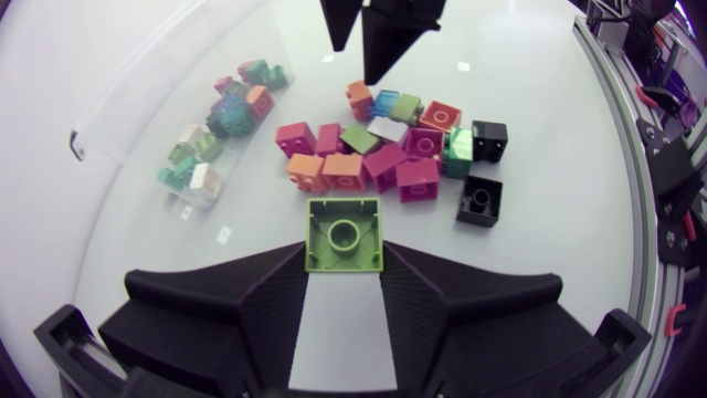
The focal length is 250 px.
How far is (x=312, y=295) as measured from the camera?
0.611ft

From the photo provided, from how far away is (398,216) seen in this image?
0.658ft

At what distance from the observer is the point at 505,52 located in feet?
0.857

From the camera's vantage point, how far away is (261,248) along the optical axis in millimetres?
221

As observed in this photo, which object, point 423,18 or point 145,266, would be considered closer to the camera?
point 423,18

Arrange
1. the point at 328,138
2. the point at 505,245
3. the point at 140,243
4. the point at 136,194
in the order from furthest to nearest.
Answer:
1. the point at 136,194
2. the point at 140,243
3. the point at 328,138
4. the point at 505,245

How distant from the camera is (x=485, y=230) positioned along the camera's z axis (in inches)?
6.79

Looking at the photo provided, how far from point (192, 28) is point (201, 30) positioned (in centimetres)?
1.3

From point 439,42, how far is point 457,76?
3.34 inches

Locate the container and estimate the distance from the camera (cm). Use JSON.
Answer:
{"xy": [145, 100], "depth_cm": 15.1}

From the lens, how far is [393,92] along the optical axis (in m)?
0.229

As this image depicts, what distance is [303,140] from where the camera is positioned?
0.237m

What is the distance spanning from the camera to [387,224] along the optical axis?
0.200 meters

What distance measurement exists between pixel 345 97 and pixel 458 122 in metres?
0.140

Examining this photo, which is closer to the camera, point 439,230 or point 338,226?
point 338,226

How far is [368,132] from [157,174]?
7.78 inches

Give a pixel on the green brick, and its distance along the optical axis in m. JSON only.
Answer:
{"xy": [344, 234], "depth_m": 0.103}

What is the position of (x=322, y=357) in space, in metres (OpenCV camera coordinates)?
(-0.016, 0.137, 0.158)

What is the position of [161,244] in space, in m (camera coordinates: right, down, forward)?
(-0.242, 0.086, 0.262)
